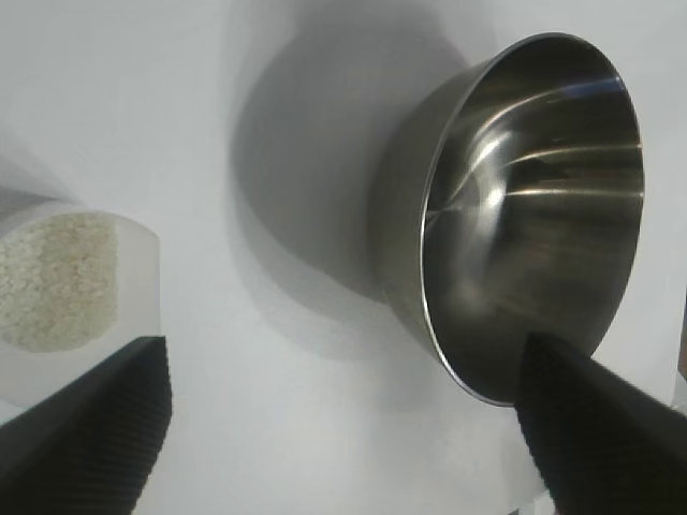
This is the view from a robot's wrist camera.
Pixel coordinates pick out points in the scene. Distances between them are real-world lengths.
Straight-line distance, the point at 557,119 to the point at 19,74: 12.4 in.
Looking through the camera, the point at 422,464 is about 18.3 in away.
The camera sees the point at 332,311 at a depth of 15.0 in.
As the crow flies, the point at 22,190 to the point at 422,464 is 14.3 in.
